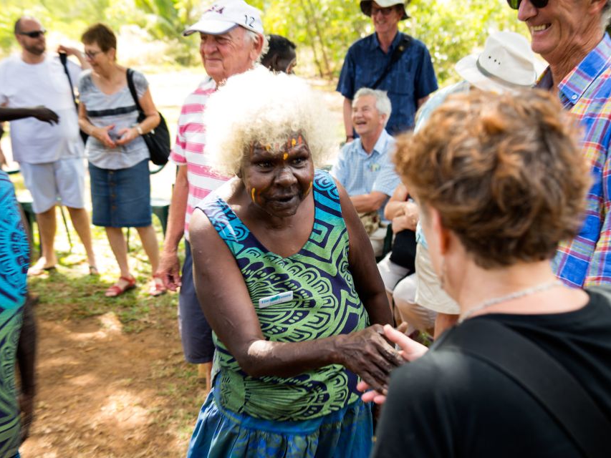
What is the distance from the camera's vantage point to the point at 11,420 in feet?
6.32

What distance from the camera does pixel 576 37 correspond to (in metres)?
2.19

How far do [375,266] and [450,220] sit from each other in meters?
1.20

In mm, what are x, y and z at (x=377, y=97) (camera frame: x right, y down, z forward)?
(580, -1064, 4698)

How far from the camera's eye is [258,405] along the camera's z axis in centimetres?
206

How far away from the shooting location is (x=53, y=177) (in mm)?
5689

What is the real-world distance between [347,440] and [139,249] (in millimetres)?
5152

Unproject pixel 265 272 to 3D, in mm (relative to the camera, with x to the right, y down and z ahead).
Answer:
(-139, 150, 2004)

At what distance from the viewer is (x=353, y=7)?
11220 mm

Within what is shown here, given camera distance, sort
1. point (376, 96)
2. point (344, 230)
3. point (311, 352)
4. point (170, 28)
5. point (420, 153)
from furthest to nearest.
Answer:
point (170, 28), point (376, 96), point (344, 230), point (311, 352), point (420, 153)

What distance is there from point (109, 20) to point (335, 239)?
28117 mm

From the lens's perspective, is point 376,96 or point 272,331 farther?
point 376,96

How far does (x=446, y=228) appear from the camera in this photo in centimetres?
114

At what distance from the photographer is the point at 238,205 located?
2100 millimetres

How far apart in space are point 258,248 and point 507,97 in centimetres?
108

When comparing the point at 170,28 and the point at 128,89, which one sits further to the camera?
the point at 170,28

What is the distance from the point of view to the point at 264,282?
2.00m

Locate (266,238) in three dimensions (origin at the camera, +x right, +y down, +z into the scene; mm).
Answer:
(-139, 34, 2045)

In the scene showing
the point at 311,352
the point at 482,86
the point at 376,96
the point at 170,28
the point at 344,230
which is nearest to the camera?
the point at 311,352

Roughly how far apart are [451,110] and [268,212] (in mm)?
1051

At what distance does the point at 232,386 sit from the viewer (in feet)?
6.96

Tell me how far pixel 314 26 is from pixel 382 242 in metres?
9.42

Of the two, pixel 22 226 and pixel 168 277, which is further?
pixel 168 277
